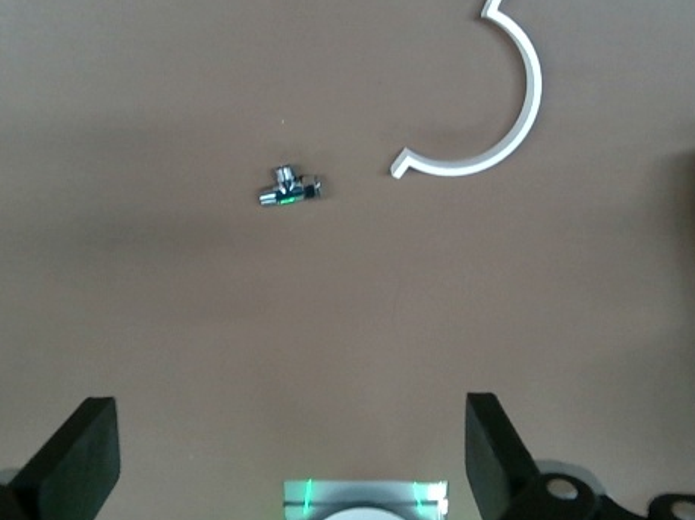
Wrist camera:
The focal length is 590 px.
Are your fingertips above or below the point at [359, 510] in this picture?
above
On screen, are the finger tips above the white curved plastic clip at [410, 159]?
no
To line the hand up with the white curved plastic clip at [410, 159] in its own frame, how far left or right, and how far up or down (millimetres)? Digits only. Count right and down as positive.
[+84, -51]
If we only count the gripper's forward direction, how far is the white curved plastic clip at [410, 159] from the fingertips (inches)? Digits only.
16.0
